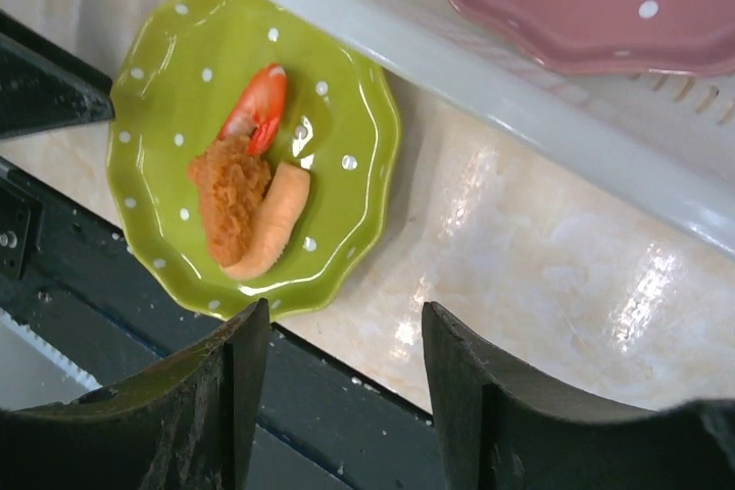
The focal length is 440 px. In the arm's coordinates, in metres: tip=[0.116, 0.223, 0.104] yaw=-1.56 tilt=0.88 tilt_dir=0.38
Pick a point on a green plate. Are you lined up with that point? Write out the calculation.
Green plate: at (207, 41)
Spot straight below the gripper: (417, 275)
Error right in the image ≈ -0.124 m
Error up in the image ≈ 0.133 m
Image right, in the arm's axes = (cos(yaw), sin(yaw)) = (cos(-1.56), sin(-1.56)) = (0.011, -1.000)
Image up, in the arm's axes = (-sin(yaw), cos(yaw)) = (1.000, 0.011)
Move = error right × image right + error up × image up = -0.124 × (0.011, -1.000) + 0.133 × (1.000, 0.011) = (0.132, 0.125) m
New position = tip + move = (0.116, 0.223) + (0.132, 0.125) = (0.248, 0.348) m
Distance to move = √(0.132² + 0.125²) = 0.182 m
Lined up (within 0.02 m)? 0.182 ≥ 0.02, so no
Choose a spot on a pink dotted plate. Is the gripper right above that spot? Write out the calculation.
Pink dotted plate: at (586, 36)
Spot straight below the gripper: (417, 275)
Error right in the image ≈ 0.075 m
Error up in the image ≈ 0.106 m
Image right, in the arm's axes = (cos(yaw), sin(yaw)) = (cos(-1.56), sin(-1.56)) = (0.011, -1.000)
Image up, in the arm's axes = (-sin(yaw), cos(yaw)) = (1.000, 0.011)
Move = error right × image right + error up × image up = 0.075 × (0.011, -1.000) + 0.106 × (1.000, 0.011) = (0.107, -0.074) m
New position = tip + move = (0.116, 0.223) + (0.107, -0.074) = (0.223, 0.149) m
Distance to move = √(0.107² + (-0.074)²) = 0.130 m
Lined up (within 0.02 m)? 0.130 ≥ 0.02, so no
